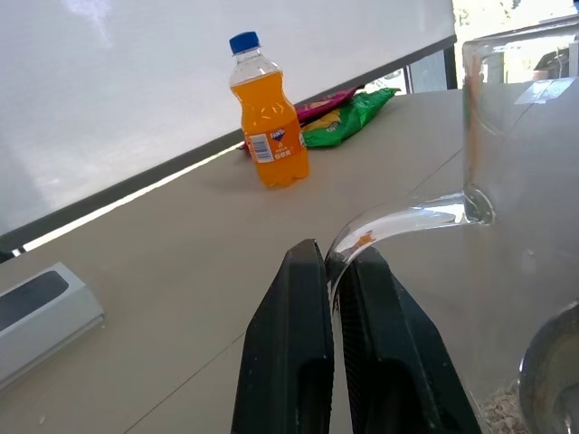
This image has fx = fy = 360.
At what distance from the camera does point (22,197) appear?
[A] 0.33 metres [B] 1.01 metres [C] 0.57 metres
Answer: [C]
I need to know: is point (269,304) nearer the camera than point (52,88) is?
[A] Yes [B] No
Answer: [A]
quick q: point (80,343) under 0.49 metres from the cam?
[A] Yes [B] No
Answer: [A]
